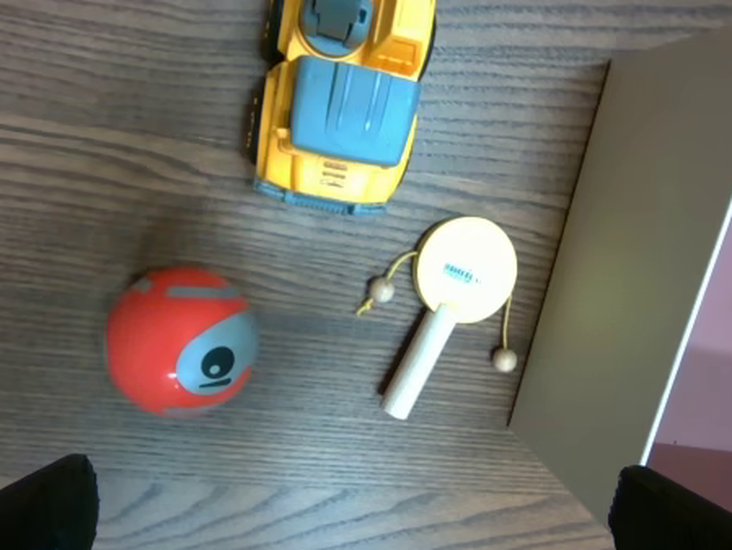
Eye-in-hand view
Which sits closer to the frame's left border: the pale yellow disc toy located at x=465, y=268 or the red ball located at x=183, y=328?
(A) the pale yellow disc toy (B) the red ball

B

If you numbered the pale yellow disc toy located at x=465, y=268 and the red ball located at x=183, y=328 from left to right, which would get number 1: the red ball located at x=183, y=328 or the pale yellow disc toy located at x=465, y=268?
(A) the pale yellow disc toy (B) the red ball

B

